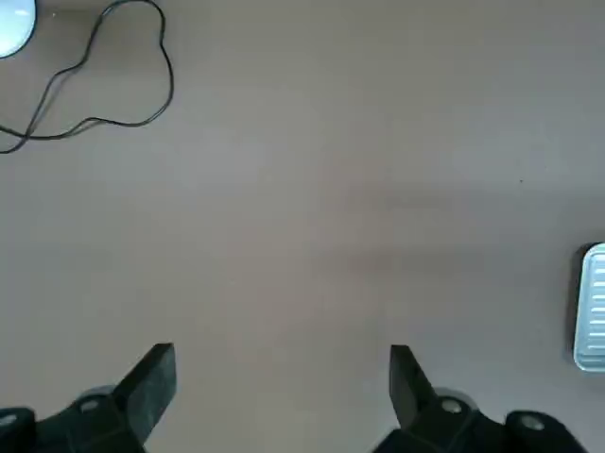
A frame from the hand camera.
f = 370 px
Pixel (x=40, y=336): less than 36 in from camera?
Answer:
Yes
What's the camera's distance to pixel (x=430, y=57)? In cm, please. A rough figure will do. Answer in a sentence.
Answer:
Pixel (x=430, y=57) sits 51 cm from the camera.
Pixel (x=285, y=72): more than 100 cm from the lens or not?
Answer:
No
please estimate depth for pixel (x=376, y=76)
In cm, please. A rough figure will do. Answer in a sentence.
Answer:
The camera sees pixel (x=376, y=76) at a depth of 51 cm.
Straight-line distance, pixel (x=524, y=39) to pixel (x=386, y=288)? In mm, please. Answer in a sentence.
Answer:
From pixel (x=524, y=39) to pixel (x=386, y=288) it is 399 mm.
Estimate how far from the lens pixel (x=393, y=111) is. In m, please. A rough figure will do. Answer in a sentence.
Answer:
Pixel (x=393, y=111) has a depth from the camera of 0.52 m.
